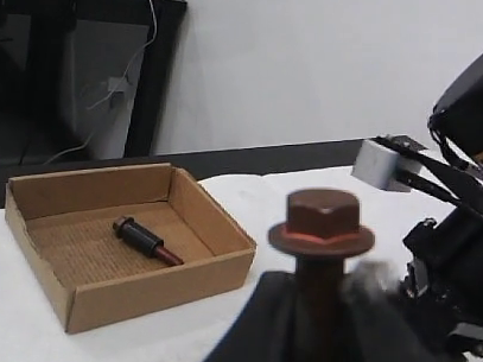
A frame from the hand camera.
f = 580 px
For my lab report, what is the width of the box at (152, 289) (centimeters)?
Maybe 16.5 centimeters.
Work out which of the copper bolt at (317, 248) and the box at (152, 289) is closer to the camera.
The copper bolt, it seems.
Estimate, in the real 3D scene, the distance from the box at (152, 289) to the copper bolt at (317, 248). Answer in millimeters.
I get 369 millimeters.
